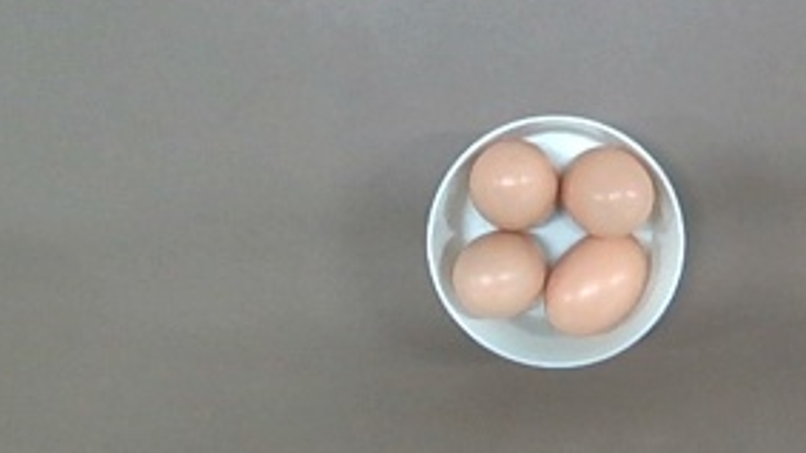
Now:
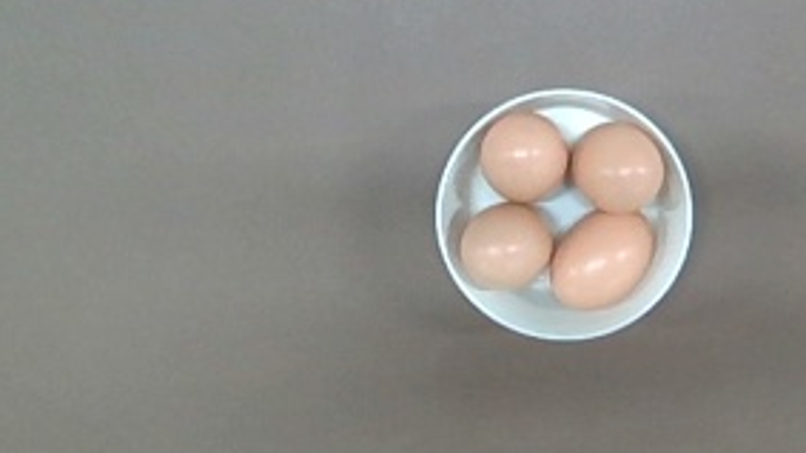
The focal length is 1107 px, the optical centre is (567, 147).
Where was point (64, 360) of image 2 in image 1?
[65, 399]
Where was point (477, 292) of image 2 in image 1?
[470, 321]
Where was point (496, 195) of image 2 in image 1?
[488, 223]
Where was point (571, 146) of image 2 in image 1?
[560, 172]
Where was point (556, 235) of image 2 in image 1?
[549, 261]
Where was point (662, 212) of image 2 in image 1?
[654, 235]
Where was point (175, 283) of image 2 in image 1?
[172, 320]
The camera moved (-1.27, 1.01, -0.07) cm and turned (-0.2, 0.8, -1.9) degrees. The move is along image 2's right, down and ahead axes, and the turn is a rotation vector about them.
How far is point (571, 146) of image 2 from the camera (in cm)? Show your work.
Same point in image 1: (560, 172)
Lens distortion: small
With the camera's turn undone = (560, 172) rotated by (0.2, -0.8, 1.9) degrees = (544, 168)
Shift in x = 544 - 571 = -27 px
Pixels from centre = 544 - 567 = -23 px
Depth = (focal length * move right - pixels from centre * move ahead) / shift = (1107 * (-1.27) - (-23) * (-0.07)) / (-27) = (-1405.89 - 1.61) / (-27) = -1407.5 / (-27) = 52.1 cm
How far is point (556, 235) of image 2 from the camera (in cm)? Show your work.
Same point in image 1: (549, 261)
Lens distortion: small
With the camera's turn undone = (549, 261) rotated by (0.2, -0.8, 1.9) degrees = (530, 256)
Shift in x = 530 - 556 = -26 px
Pixels from centre = 530 - 567 = -37 px
Depth = (focal length * move right - pixels from centre * move ahead) / shift = (1107 * (-1.27) - (-37) * (-0.07)) / (-26) = (-1405.89 - 2.59) / (-26) = -1408.48 / (-26) = 54.2 cm
